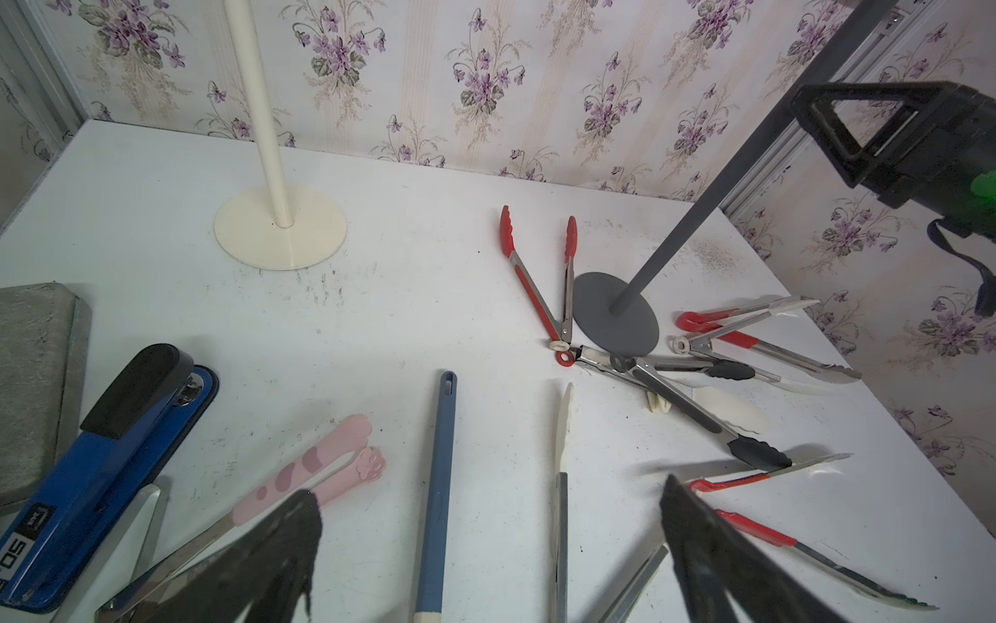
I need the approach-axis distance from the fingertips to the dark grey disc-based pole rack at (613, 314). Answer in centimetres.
37 centimetres or so.
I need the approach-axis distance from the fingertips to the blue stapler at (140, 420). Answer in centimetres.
12 centimetres or so.
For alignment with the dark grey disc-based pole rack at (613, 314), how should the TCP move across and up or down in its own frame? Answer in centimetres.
Shift 17 centimetres to the right and 14 centimetres down.
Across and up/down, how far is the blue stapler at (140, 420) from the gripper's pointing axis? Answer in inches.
To center the blue stapler at (140, 420) on the tool axis, the gripper moves 9 inches to the left and 3 inches down.
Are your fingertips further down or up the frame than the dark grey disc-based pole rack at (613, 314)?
In the frame, the fingertips appear further down.
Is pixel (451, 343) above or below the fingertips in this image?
In the image, pixel (451, 343) is above the fingertips.
